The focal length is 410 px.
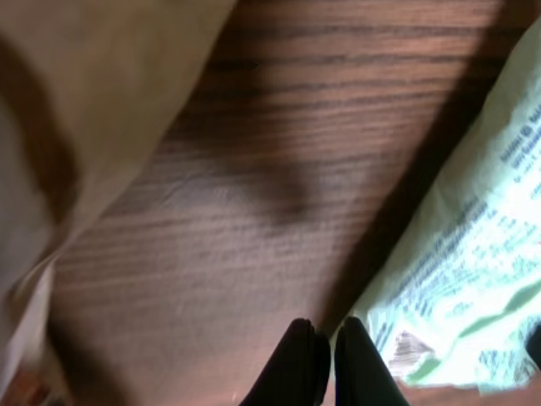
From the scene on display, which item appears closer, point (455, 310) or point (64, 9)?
point (64, 9)

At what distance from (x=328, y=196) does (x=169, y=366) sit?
0.08 meters

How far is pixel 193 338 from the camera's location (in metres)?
0.13

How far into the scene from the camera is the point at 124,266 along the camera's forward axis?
0.366 feet

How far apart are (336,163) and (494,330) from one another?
6.4 centimetres

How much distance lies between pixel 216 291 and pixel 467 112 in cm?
8.3

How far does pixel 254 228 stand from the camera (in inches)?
4.25

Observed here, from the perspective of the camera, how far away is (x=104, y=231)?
10.5 centimetres

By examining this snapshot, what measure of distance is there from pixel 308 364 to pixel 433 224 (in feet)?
0.14

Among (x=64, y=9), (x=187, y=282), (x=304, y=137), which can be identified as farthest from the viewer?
(x=187, y=282)

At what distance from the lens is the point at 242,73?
0.09m

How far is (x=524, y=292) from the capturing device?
0.10 metres

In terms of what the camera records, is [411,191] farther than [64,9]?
Yes

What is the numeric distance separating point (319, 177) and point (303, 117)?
0.02 meters

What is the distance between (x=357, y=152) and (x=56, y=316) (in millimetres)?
94

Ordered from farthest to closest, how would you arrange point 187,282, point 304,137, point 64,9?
point 187,282
point 304,137
point 64,9

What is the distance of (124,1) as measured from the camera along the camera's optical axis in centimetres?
7.5

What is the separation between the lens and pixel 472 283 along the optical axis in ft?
0.31

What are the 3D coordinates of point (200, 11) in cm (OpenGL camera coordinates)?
(-1.3, 3.6, -7.7)

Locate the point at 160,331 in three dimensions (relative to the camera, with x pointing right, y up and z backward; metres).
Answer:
(-0.032, -0.039, -0.127)

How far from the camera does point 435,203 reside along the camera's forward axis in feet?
0.30

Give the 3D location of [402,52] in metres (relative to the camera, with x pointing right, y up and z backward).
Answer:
(0.028, 0.032, -0.084)
